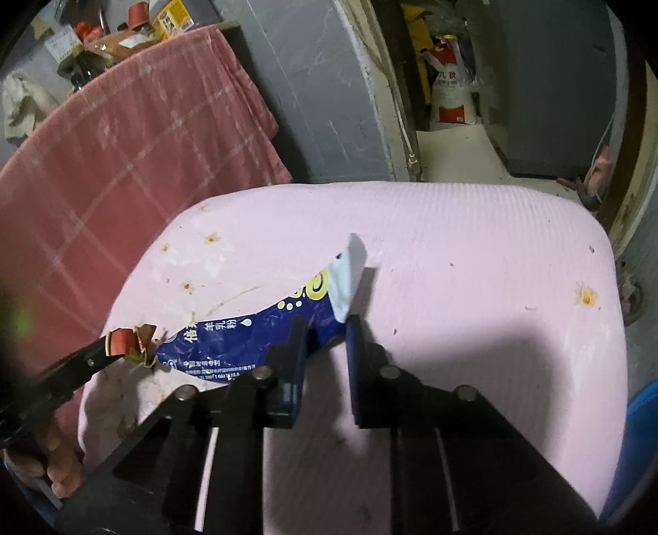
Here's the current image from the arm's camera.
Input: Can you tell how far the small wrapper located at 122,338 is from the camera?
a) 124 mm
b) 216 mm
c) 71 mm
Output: a) 124 mm
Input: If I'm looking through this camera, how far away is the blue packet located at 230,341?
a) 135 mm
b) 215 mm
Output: a) 135 mm
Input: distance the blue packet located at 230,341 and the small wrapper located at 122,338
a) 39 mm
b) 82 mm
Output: b) 82 mm
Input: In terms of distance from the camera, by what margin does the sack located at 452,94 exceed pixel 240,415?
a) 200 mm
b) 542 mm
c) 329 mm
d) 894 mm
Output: d) 894 mm
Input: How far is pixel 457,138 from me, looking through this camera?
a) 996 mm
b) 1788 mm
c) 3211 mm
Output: a) 996 mm
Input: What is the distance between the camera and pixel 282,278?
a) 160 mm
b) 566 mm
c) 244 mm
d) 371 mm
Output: a) 160 mm
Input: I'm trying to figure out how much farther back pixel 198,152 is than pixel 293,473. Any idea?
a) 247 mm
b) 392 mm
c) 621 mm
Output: a) 247 mm
